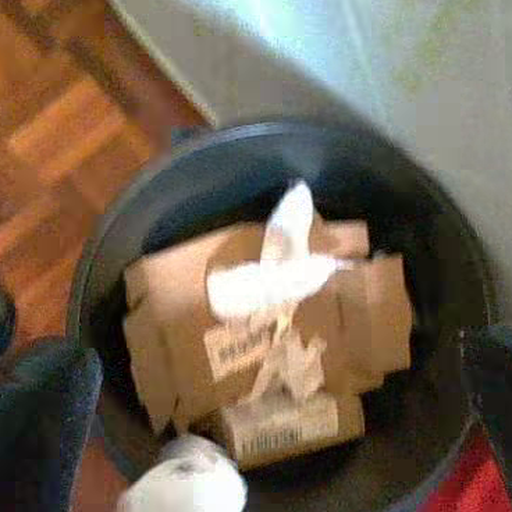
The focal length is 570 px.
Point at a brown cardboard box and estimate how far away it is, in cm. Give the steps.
Position in the image: (274, 429)
Edge pixels: (222, 442), (360, 405)
Apparent size = √((360 - 222)² + (442 - 405)²) = 143 px
Physical size ≈ 12.7 cm
Depth = focal length · physical size / apparent size = 570 · 12.7 / 143 = 50.6 cm
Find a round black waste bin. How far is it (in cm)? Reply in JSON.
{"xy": [383, 493], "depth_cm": 40.6}
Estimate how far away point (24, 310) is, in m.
0.64
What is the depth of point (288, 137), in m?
0.39
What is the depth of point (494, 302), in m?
0.39
